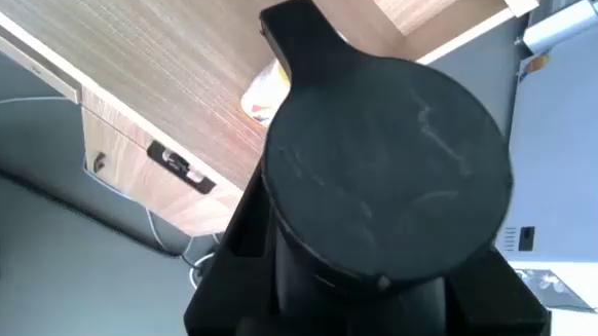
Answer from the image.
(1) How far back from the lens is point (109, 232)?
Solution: Somewhere near 98.0 centimetres.
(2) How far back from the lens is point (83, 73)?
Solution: Somewhere near 37.4 centimetres.
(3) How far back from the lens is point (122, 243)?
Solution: Somewhere near 99.3 centimetres.
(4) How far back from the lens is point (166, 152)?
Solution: Somewhere near 47.3 centimetres.
